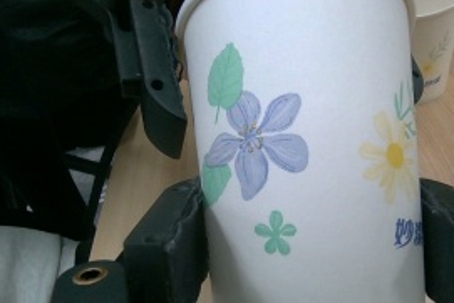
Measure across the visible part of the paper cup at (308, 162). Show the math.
True span ≈ 5.1 cm
Opposite edges: (199, 168), (417, 158)
Span in pixels = √((417 - 199)² + (168 - 158)²) = 218 px
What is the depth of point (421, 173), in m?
0.255
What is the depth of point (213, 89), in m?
0.083
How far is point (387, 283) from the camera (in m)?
0.079
